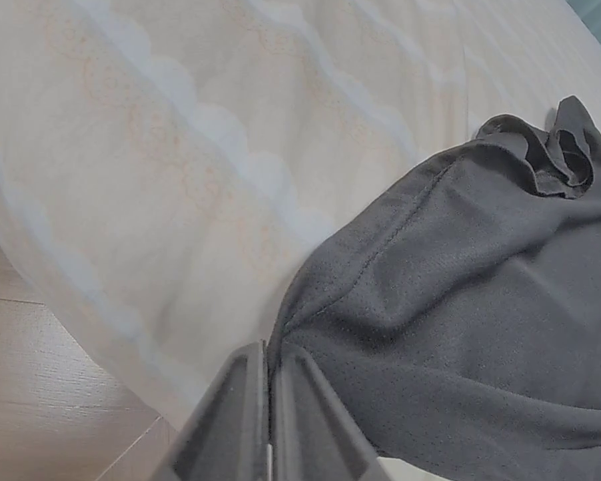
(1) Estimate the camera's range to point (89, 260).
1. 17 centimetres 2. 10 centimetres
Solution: 2
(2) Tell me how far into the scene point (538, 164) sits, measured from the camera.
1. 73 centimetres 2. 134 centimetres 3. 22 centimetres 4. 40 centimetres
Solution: 3
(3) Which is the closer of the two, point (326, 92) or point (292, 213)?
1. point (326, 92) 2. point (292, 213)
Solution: 2
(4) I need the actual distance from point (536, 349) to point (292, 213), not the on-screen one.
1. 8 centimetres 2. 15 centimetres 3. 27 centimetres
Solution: 2
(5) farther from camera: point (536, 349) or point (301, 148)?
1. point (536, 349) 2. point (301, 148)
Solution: 1
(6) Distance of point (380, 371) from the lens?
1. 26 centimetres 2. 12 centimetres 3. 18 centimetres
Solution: 2
